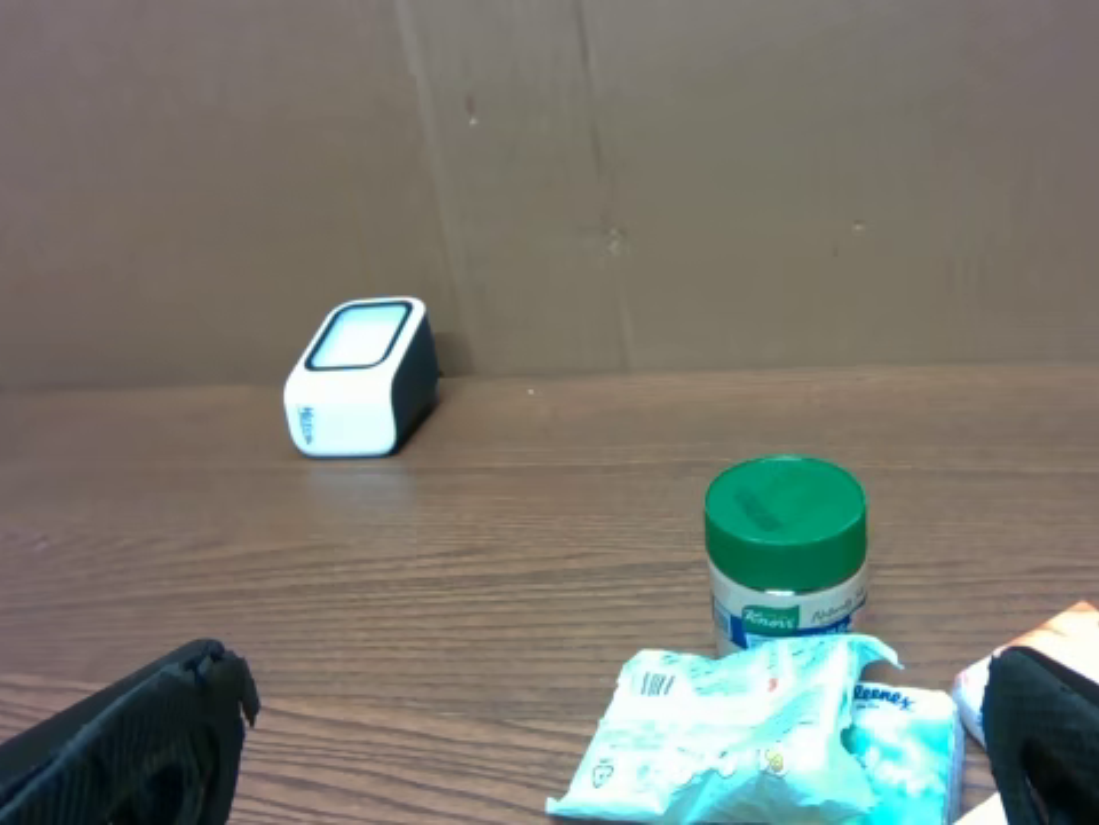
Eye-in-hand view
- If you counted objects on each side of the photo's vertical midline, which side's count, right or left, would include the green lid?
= right
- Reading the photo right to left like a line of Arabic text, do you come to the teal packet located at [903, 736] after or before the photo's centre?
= before
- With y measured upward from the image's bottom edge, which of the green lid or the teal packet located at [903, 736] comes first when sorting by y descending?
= the green lid
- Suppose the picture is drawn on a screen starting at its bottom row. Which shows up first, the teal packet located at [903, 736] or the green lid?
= the teal packet
